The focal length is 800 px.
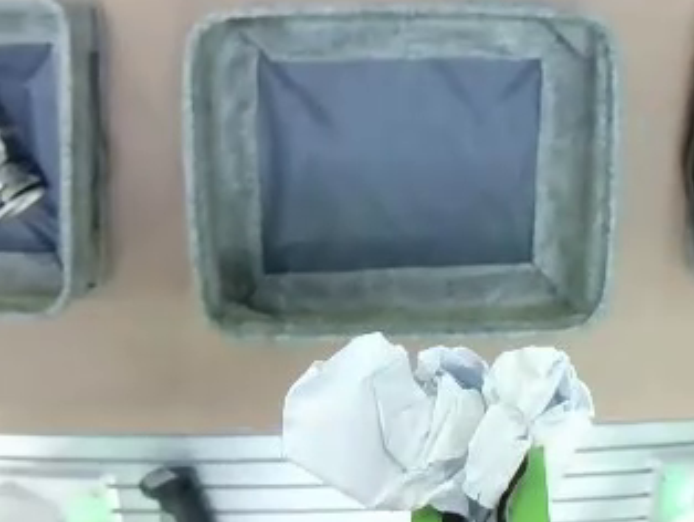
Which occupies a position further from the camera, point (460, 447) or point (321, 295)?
point (321, 295)

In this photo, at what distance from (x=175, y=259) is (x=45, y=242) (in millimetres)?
100

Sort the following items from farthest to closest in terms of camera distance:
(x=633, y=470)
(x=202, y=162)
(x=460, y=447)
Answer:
(x=633, y=470), (x=202, y=162), (x=460, y=447)

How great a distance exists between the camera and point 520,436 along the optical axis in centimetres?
13.5

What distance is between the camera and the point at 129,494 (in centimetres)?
74.0

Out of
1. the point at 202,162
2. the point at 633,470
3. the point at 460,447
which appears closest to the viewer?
the point at 460,447

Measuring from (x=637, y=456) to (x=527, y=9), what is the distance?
46.0 cm

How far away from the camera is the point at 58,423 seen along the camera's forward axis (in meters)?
0.609

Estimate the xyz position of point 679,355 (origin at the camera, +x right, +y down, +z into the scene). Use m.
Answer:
(0.279, 0.077, 0.631)

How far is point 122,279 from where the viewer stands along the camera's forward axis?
596 mm

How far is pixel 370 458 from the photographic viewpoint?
137 millimetres

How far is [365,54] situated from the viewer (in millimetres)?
572

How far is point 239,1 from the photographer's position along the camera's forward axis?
57.2 cm

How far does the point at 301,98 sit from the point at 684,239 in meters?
0.322

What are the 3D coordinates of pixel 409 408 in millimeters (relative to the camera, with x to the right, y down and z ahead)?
(10, 24, 132)

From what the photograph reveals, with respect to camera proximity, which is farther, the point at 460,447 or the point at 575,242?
the point at 575,242

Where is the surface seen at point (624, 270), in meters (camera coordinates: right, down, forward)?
(0.220, 0.007, 0.614)

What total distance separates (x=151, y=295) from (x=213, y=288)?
61mm

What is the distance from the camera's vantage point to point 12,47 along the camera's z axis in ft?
1.810

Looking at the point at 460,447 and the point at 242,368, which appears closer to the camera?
the point at 460,447

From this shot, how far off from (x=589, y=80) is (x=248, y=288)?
29.0 cm

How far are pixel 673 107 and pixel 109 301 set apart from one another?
467 millimetres

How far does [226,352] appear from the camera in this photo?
0.614 metres
